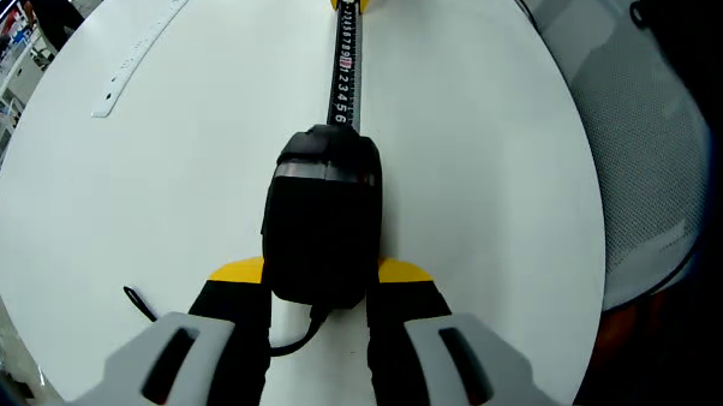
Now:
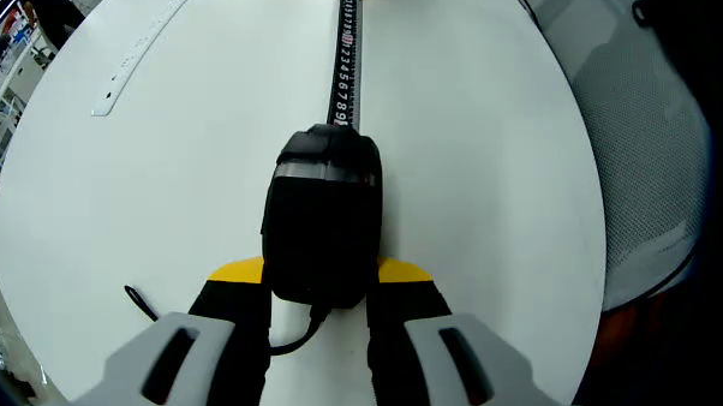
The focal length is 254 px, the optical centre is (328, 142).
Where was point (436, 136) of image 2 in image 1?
[435, 138]
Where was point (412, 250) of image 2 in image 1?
[412, 250]
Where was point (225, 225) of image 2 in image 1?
[225, 225]
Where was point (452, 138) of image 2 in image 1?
[450, 140]
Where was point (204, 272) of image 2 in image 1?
[204, 272]
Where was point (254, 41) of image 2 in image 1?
[254, 44]
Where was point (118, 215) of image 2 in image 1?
[117, 216]
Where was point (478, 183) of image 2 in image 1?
[477, 184]
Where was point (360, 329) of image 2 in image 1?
[360, 330]
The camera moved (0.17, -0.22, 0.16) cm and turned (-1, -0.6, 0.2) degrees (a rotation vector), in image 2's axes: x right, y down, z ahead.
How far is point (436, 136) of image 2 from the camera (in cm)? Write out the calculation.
Match in image 1: (435, 138)
Lens distortion: small
With the camera's turn undone = (435, 138) rotated by (1, 0.6, -0.2) degrees = (438, 133)
Shift in y = 133 - 136 = -3 px, too small to triangulate
Estimated depth ~ 18.3 cm
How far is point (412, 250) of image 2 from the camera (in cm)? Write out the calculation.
Match in image 1: (412, 250)
Lens distortion: too large to triangulate
Estimated depth ~ 14.6 cm
